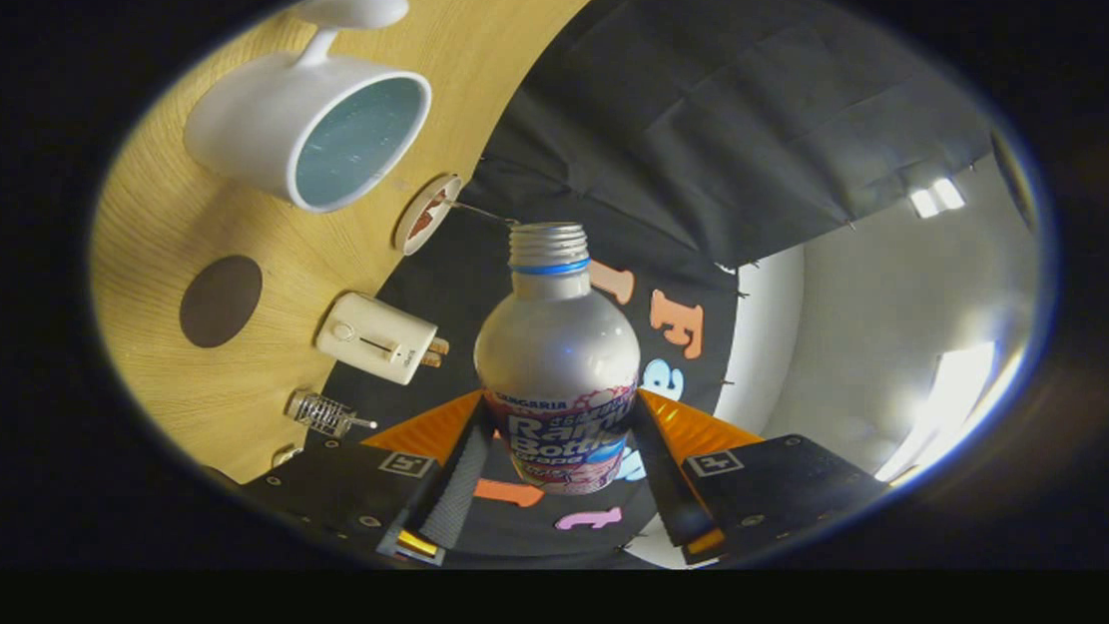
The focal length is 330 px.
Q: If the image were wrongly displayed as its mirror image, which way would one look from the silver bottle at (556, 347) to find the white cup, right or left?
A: Right.
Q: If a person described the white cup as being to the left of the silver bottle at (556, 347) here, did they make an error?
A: No.
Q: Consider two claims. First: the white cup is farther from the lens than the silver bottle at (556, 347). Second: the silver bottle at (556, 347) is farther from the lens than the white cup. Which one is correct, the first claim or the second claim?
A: The second claim.
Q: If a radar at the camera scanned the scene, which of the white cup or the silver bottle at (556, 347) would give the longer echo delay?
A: The silver bottle.
